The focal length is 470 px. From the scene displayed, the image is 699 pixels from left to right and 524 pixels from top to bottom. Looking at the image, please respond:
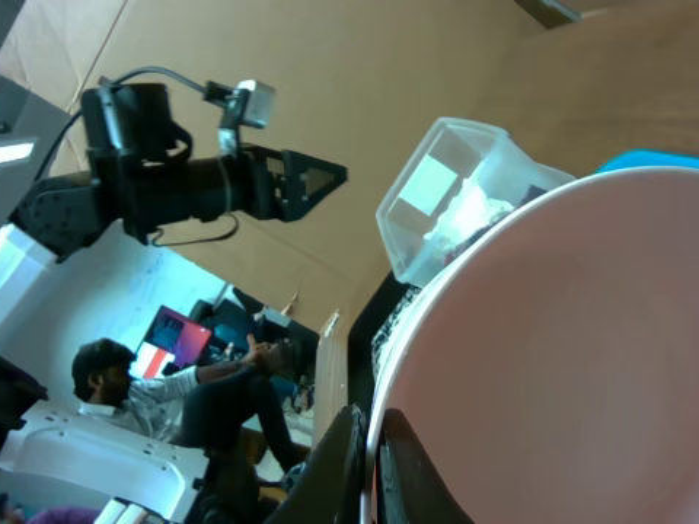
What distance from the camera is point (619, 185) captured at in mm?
113

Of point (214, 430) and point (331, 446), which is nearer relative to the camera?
point (331, 446)

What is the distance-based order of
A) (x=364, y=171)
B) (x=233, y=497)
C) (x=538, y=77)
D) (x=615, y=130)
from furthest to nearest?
(x=364, y=171) → (x=538, y=77) → (x=233, y=497) → (x=615, y=130)

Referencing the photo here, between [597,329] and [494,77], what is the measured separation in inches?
37.14

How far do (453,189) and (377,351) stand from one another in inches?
11.19

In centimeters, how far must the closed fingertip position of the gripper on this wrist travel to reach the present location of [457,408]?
3.6

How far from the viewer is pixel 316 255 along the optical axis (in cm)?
105.4

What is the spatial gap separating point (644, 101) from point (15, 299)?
2.070 ft

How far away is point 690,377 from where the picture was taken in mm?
127

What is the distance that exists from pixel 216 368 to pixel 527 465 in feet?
7.74

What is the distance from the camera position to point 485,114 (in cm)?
89.4

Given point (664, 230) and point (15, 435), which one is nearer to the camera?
point (664, 230)

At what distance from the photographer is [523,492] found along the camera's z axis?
128 millimetres

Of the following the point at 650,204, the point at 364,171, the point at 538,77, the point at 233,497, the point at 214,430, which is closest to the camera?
the point at 650,204

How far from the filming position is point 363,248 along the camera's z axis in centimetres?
105.3

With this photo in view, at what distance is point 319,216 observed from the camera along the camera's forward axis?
1.03 m

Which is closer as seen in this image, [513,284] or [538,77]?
[513,284]

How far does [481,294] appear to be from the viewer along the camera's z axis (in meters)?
0.12

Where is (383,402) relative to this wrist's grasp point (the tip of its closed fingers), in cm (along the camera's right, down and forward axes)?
(0.2, -0.8, -0.7)

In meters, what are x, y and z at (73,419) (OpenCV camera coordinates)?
(-0.297, 0.171, 0.521)

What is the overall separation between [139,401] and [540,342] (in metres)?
2.31

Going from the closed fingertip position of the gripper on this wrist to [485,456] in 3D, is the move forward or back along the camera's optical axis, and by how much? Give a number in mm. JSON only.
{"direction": "forward", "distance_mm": 31}

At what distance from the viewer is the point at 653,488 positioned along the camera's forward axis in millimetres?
129

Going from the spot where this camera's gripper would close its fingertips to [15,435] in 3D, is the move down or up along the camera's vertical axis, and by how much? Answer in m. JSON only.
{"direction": "down", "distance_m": 0.140}

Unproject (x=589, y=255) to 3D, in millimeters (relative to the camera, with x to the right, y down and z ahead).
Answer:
(64, -2, 123)

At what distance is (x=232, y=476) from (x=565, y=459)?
0.50m

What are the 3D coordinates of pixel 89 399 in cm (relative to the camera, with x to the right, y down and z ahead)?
(-106.1, 56.3, 197.2)
